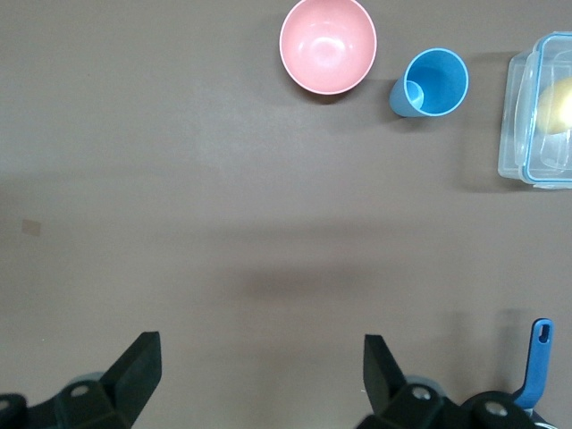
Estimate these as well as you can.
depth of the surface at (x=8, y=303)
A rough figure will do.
around 23 in

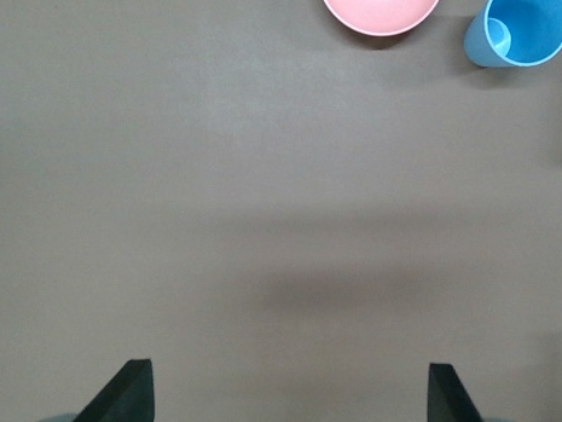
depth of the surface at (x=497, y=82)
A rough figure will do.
around 21 in

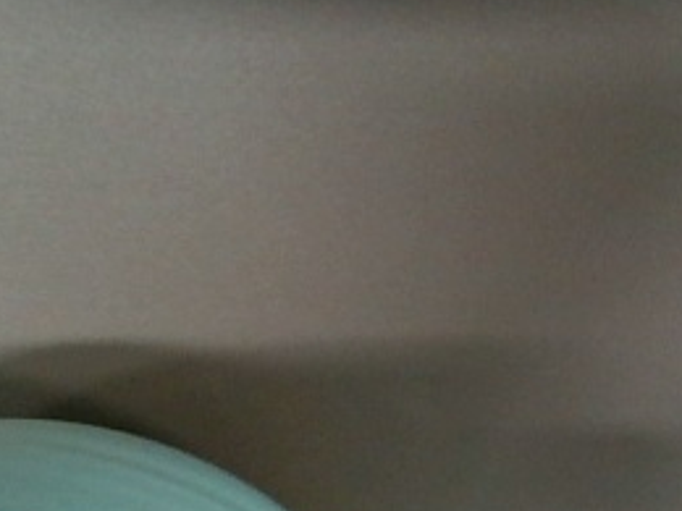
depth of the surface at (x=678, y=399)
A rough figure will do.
around 7 in

